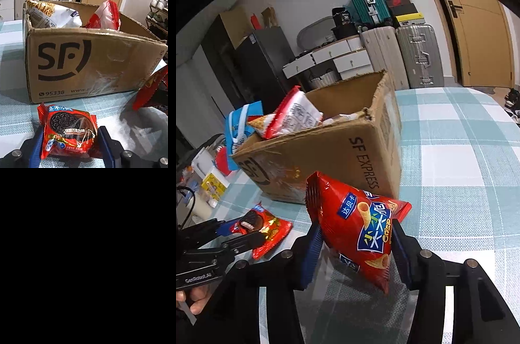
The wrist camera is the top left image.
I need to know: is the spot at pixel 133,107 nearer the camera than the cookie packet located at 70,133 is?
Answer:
No.
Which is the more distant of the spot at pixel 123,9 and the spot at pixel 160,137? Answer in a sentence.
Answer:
That's the spot at pixel 123,9.
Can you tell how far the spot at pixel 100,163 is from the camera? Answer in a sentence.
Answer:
The depth is 17.6 cm.
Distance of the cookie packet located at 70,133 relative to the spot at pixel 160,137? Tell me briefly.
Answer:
About 23.1 cm apart.
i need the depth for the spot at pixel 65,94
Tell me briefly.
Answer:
Close to 23.4 cm.
